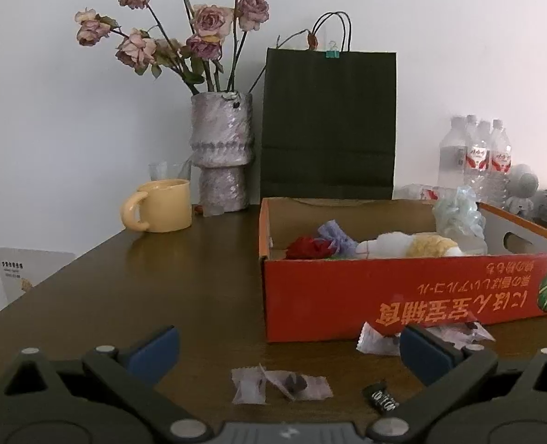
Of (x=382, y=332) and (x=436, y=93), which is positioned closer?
(x=382, y=332)

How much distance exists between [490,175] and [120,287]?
29.62 inches

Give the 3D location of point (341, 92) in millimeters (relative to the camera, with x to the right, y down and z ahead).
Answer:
(126, -246, 614)

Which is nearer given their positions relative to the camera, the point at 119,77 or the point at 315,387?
the point at 315,387

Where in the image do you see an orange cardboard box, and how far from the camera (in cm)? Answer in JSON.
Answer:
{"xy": [413, 298], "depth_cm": 24.9}

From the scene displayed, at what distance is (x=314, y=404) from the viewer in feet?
0.641

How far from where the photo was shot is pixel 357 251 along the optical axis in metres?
0.337

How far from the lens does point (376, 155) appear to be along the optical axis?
0.626 metres

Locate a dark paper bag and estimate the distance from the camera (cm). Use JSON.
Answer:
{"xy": [330, 122], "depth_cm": 62.7}

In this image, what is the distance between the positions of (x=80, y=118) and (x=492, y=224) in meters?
0.964

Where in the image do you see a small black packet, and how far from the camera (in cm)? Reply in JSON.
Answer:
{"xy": [380, 400], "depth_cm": 18.8}

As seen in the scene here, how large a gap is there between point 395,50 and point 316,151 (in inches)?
12.53

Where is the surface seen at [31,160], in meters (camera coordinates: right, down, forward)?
(-0.741, -0.198, 0.855)

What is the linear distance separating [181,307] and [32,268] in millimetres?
953

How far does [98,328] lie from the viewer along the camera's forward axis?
278 mm

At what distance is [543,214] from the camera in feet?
2.202

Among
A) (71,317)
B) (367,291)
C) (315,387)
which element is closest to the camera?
(315,387)

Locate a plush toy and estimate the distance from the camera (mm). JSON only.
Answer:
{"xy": [413, 244], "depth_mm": 279}

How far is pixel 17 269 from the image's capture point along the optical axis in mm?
958

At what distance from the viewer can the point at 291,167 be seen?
651 millimetres

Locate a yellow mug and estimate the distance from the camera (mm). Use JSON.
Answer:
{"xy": [162, 205], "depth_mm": 554}

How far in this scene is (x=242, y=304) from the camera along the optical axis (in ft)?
1.083
